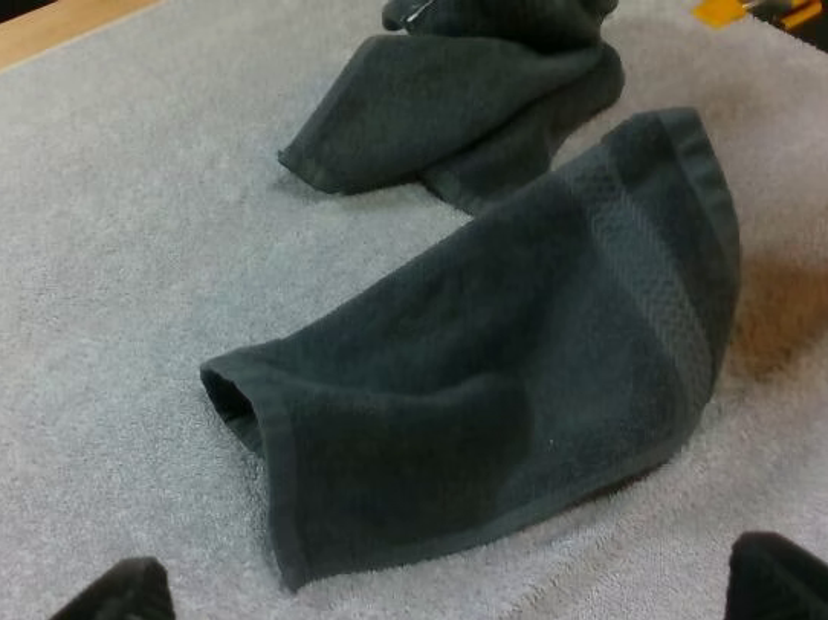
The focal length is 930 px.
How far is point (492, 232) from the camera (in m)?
0.45
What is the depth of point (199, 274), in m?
0.51
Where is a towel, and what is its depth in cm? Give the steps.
Pixel: (532, 365)
Edges: (270, 506), (736, 238)
Apparent size = sqrt((736 - 270)**2 + (506 - 238)**2) = 538 px
Real size ~ 25.0 cm
Distance from the camera = focal length * real size / apparent size = 930 * 25.0 / 538 = 43.2 cm
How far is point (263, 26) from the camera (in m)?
0.64
